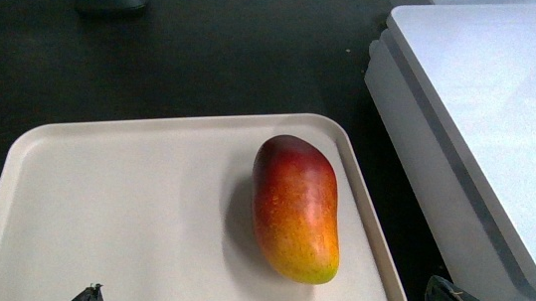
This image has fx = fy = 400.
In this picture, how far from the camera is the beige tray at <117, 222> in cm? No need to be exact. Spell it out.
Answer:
thirty-two centimetres
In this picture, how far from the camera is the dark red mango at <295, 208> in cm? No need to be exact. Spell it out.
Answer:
twenty-six centimetres
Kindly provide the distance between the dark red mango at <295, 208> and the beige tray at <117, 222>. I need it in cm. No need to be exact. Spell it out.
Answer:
fourteen centimetres
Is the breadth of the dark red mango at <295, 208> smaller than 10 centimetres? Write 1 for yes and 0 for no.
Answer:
1
